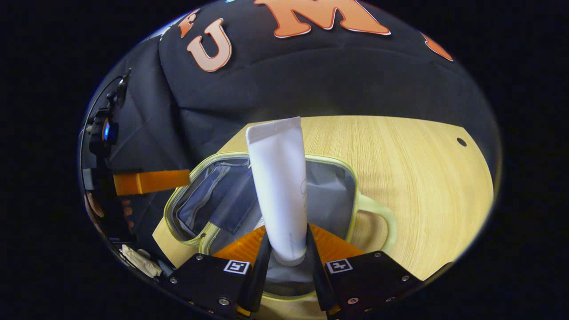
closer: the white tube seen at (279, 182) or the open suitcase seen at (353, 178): white tube
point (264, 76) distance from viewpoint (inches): 17
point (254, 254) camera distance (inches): 3
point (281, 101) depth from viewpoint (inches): 20
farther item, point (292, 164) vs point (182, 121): point (182, 121)
